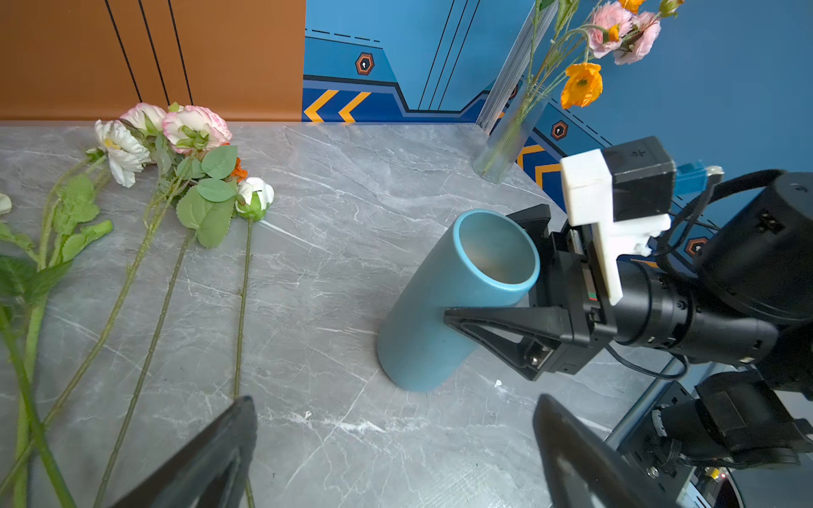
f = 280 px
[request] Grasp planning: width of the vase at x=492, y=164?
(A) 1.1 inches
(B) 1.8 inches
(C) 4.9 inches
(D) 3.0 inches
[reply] (D)
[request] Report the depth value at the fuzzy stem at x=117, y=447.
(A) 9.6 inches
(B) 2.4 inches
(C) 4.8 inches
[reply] (A)
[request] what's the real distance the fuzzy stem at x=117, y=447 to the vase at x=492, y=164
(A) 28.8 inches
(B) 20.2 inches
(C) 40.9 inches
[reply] (A)
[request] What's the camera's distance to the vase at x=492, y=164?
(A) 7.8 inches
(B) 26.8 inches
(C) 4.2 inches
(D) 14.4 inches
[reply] (B)
